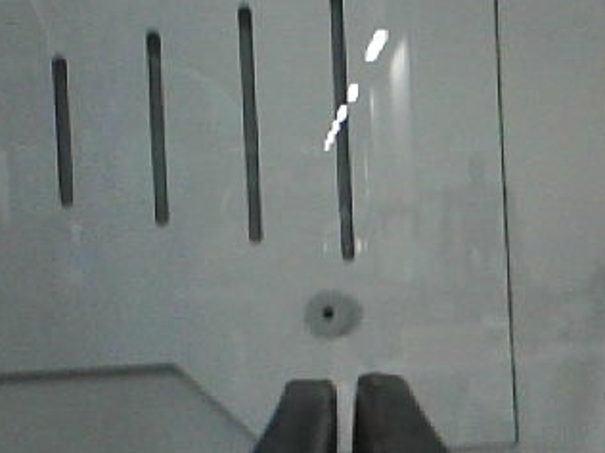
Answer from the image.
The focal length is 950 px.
(1) Please report the distance between the lens and point (374,157). (Unit: inches) Reply in plain English.
Solution: Seen from the camera, point (374,157) lies at a depth of 39.4 inches.
(2) So how far away from us is point (504,394) in this picture, in inches? Reply in plain English.
Solution: From where the picture was taken, point (504,394) is about 40.0 inches away.
(3) How far does the camera sit from point (454,396), in inches? Reply in plain English.
Solution: In this image, the depth of point (454,396) is roughly 40.2 inches.
(4) What depth would a depth sensor at the camera report for point (175,167), in inches? Reply in plain English.
Solution: Point (175,167) lies at roughly 39.1 inches from the camera.
(5) In this picture, how far from the camera is point (25,346), in inches? Reply in plain English.
Solution: The depth of point (25,346) is 39.4 inches.
(6) Is distance camera to point (343,320) smaller than 20 inches? Write 1 for yes and 0 for no.
Solution: 0
(7) For this image, determine the depth of point (460,163). (Unit: inches) Reply in plain English.
Solution: The distance between the lens and point (460,163) is 39.6 inches.
